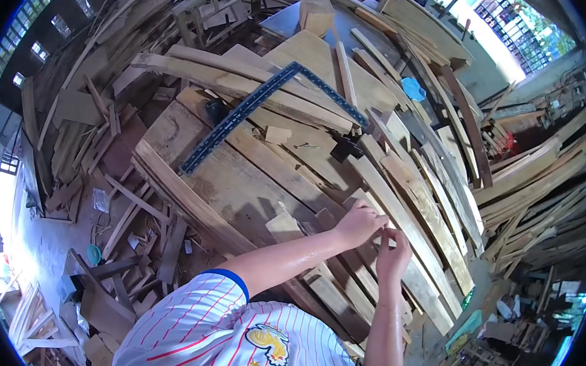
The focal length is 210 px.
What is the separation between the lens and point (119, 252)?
115.5 centimetres

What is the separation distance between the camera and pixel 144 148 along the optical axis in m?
0.476

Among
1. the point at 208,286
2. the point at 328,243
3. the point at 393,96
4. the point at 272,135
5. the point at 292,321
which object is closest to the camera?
the point at 208,286

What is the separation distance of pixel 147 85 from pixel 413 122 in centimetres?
184.7

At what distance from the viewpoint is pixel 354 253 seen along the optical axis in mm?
489

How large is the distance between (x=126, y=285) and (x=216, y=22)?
219.0 centimetres

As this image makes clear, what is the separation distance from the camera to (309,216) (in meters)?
0.529

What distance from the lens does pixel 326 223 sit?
0.496 metres

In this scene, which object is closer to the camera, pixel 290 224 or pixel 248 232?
pixel 290 224

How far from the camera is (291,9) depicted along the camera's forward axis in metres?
0.707

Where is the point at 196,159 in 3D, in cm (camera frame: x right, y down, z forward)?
(-24.2, -5.9, 48.6)

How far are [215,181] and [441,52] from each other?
47.26 inches

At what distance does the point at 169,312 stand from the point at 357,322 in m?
0.432

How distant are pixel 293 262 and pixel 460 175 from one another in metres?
0.656

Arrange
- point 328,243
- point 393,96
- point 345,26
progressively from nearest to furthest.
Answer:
1. point 328,243
2. point 393,96
3. point 345,26

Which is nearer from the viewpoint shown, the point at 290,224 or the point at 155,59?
the point at 290,224

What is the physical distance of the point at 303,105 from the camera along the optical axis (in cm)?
54.1

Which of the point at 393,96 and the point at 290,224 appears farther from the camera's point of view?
the point at 393,96

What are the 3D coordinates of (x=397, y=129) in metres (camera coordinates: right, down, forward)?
(0.338, -0.174, 0.607)

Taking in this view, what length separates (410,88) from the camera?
0.718 metres

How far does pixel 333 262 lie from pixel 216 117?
485 millimetres

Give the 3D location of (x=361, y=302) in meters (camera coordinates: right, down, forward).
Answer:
(0.184, 0.321, 0.478)

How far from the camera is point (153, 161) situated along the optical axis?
1.563 feet
